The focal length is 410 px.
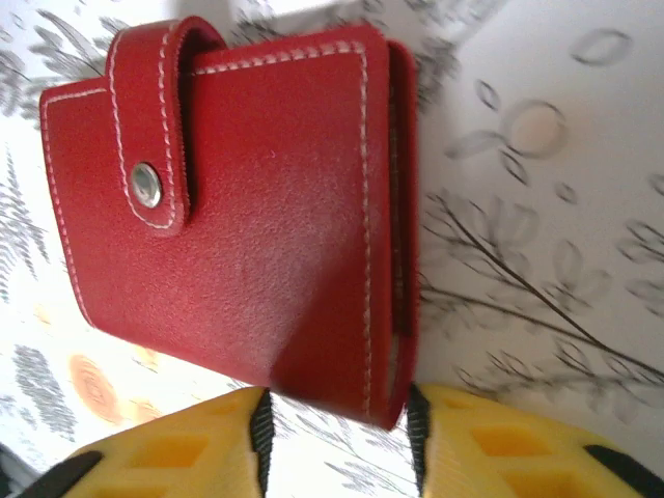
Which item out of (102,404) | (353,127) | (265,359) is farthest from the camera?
(102,404)

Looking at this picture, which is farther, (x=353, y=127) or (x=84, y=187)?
(x=84, y=187)

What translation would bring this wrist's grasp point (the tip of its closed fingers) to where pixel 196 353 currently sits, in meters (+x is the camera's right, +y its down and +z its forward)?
(-0.037, -0.009, 0.010)

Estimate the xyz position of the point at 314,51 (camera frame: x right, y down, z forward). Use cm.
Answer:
(-0.3, -3.3, 6.7)

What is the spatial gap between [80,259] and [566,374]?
0.416 ft

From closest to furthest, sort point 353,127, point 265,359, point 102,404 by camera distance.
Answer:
1. point 353,127
2. point 265,359
3. point 102,404

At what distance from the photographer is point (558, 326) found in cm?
7.4

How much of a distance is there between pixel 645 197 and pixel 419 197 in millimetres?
36

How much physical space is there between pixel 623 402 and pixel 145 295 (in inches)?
4.26

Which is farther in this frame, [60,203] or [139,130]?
[60,203]

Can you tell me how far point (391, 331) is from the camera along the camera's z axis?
8.3 cm

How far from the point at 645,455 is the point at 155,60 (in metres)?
0.118

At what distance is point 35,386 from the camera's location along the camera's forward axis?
0.221 meters

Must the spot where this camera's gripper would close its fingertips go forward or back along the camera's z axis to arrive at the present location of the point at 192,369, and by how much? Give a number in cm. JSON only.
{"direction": "forward", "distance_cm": 4.5}

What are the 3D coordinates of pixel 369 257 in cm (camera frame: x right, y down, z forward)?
(0.6, 0.2, 7.2)

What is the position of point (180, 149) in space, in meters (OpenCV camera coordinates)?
(-0.032, -0.020, 0.082)

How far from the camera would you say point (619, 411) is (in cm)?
7.3

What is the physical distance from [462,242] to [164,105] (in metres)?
0.064

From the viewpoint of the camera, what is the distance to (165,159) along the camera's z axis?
0.270 ft

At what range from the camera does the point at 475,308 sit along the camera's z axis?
81 mm

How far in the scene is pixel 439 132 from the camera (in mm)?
74

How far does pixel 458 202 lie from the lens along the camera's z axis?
76mm

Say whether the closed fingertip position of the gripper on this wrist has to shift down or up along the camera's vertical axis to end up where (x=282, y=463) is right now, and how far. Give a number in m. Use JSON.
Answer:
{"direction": "down", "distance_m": 0.033}

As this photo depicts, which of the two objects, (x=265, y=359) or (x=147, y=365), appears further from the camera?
(x=147, y=365)

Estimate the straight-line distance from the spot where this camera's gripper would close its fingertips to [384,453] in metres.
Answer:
0.025

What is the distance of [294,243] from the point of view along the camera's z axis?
7.8 centimetres

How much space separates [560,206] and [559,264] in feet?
0.034
